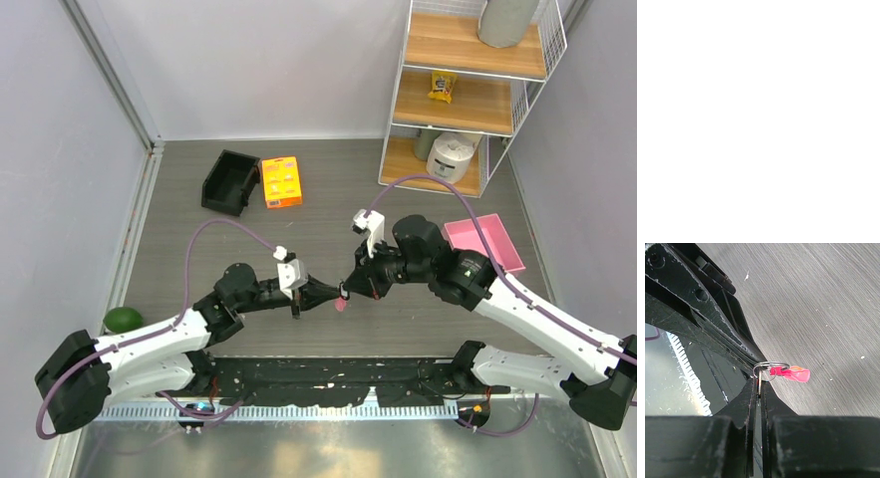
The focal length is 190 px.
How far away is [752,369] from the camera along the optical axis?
0.164 metres

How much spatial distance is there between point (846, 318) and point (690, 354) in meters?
0.334

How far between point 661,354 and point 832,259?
430 mm

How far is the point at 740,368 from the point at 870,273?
0.962 feet

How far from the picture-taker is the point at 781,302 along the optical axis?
373mm

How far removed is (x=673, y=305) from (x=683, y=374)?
1.113 ft

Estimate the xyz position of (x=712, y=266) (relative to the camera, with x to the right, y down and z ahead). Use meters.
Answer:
(-0.042, -0.079, 0.161)

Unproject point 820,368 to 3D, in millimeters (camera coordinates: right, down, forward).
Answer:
(102, 14, 337)

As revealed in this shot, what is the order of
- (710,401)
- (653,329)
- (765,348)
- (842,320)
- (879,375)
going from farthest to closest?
(653,329) > (710,401) > (765,348) > (842,320) > (879,375)

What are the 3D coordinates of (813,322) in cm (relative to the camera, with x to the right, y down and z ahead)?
(9.1, -6.8, 34.8)

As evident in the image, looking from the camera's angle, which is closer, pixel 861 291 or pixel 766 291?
pixel 861 291

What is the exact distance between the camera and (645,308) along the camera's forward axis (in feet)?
0.412

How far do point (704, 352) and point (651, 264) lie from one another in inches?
12.84

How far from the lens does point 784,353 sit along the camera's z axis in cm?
36.3

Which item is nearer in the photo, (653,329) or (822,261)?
(822,261)

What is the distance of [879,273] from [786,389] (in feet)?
0.823

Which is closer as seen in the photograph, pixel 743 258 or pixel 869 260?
pixel 869 260

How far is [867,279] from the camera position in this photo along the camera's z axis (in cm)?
32.0

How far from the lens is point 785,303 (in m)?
0.369

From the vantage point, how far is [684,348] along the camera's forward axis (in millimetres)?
448

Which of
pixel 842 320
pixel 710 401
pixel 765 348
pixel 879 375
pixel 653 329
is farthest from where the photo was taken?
pixel 653 329

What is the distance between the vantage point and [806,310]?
0.353 metres

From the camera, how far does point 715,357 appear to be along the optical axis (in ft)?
1.366
